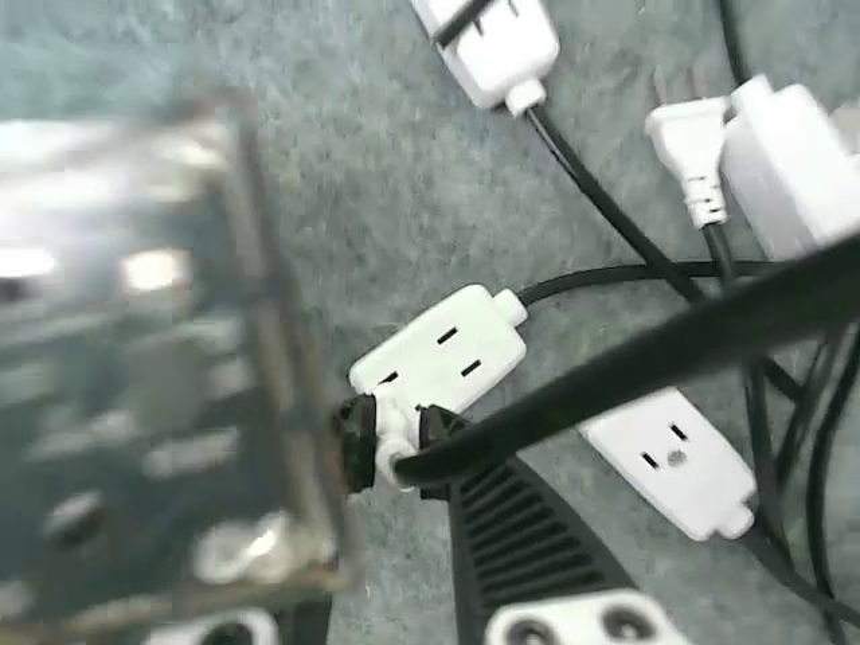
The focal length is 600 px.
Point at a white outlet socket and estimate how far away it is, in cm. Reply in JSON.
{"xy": [437, 352], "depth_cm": 18.1}
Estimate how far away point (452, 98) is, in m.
0.200
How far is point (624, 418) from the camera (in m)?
0.182
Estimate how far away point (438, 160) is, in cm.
20.0
